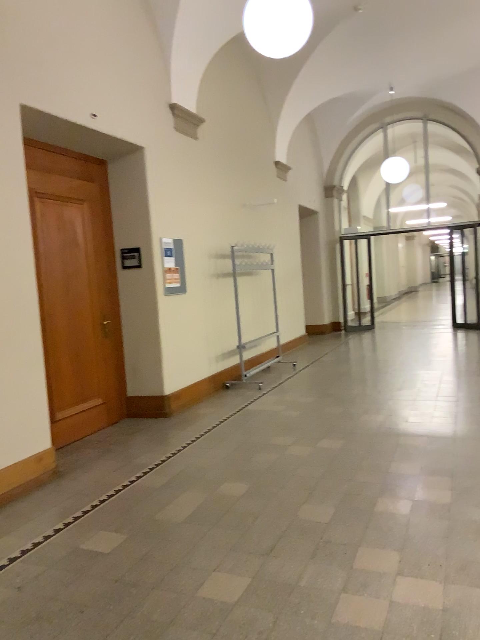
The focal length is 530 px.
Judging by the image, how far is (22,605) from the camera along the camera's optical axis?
89.5 inches

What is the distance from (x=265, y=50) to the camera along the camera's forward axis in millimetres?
3826

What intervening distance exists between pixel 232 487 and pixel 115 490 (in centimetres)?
78

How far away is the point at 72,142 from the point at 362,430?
3.50 m

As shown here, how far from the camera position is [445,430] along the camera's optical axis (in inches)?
165

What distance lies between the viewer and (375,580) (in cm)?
228

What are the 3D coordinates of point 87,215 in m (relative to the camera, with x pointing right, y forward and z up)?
(-1.42, 4.99, 0.92)

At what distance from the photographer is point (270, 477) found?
3.50 metres

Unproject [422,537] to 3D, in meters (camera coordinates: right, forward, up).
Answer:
(0.90, 2.61, -1.10)

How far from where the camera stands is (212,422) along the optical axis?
4961mm

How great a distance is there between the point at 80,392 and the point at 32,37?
2876 millimetres

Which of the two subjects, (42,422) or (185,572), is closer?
(185,572)

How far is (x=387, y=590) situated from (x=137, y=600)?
1.05 m

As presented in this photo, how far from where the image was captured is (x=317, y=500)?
3104 millimetres

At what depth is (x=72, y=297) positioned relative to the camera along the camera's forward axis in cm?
478

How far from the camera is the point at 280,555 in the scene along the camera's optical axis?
2.54 meters

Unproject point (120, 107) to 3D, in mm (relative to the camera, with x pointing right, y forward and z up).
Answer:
(-1071, 4781, 1851)

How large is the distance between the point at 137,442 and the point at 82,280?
157 centimetres

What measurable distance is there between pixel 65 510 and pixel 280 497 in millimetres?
1301
